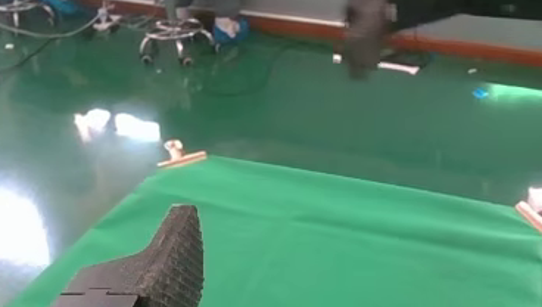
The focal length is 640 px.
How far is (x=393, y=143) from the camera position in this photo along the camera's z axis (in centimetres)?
263.9

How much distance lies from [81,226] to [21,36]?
2.08 metres

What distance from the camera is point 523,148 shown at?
8.271ft

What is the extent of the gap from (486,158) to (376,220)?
1.78m

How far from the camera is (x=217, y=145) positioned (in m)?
2.74

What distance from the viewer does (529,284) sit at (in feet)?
2.36

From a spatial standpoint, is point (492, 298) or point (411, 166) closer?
point (492, 298)

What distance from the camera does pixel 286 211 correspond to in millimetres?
887

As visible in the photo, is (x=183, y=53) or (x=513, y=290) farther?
(x=183, y=53)

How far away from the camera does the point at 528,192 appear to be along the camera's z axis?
2255 millimetres

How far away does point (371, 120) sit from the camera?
9.266 ft

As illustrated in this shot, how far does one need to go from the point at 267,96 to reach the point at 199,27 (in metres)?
0.80

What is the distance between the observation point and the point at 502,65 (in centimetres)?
322.3

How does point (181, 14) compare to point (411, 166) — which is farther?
point (181, 14)

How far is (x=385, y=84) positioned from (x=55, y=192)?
156.3 centimetres

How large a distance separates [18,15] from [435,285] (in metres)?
4.04

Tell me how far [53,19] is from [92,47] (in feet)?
1.90

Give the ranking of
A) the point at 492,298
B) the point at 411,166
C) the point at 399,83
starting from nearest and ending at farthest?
the point at 492,298 → the point at 411,166 → the point at 399,83

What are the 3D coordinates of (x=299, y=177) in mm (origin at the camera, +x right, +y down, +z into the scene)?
(45, 37, 955)

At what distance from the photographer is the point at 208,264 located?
80.1 cm

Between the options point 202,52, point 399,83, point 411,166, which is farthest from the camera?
point 202,52

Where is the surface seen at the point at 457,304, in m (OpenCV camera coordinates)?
(0.213, 0.172, 0.702)

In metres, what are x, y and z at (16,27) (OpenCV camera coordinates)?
(-1.475, -0.738, 4.099)
